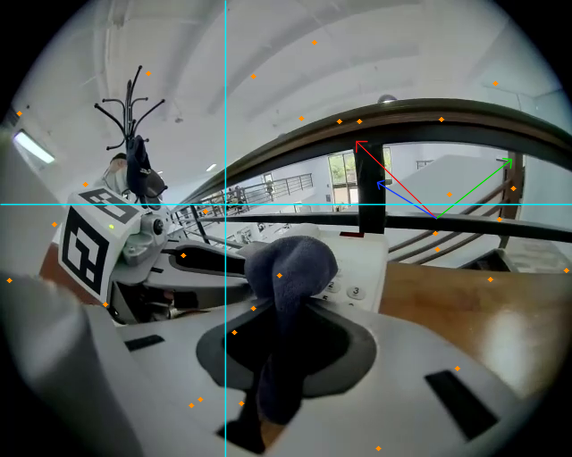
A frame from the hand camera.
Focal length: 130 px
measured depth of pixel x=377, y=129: 0.17 m.
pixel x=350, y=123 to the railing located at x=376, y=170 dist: 0.10 m.
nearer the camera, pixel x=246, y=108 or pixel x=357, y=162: Pixel x=357, y=162.
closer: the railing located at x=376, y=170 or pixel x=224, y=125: The railing located at x=376, y=170.
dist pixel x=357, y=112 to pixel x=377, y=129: 0.04 m.
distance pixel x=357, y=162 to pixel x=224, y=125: 5.90 m.
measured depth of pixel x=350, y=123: 0.18 m.
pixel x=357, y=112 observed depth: 0.17 m.
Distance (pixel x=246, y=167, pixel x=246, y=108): 5.54 m.
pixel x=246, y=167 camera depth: 0.39 m.
